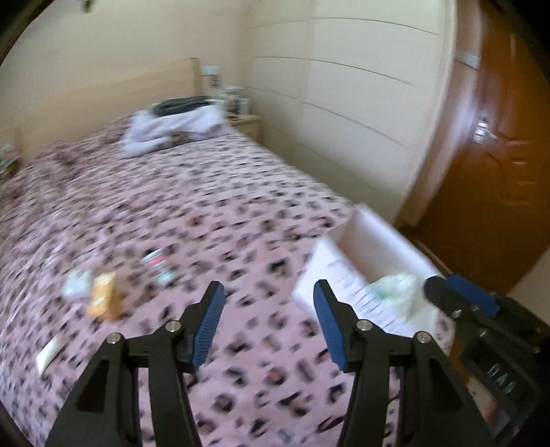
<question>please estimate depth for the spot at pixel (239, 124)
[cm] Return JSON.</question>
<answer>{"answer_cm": 149.9}</answer>
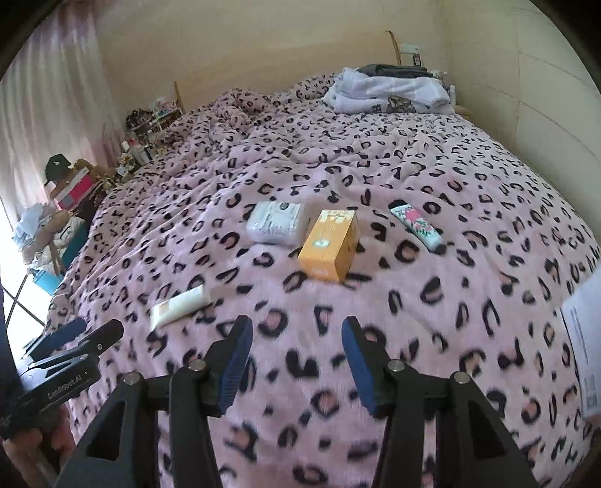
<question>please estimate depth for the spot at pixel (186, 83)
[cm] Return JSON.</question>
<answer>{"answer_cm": 119.5}</answer>
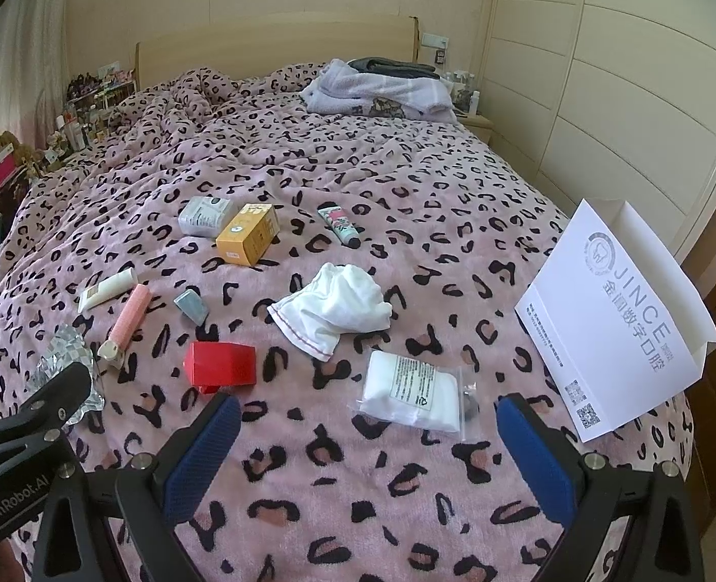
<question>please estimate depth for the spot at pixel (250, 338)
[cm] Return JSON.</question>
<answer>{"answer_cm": 31.2}</answer>
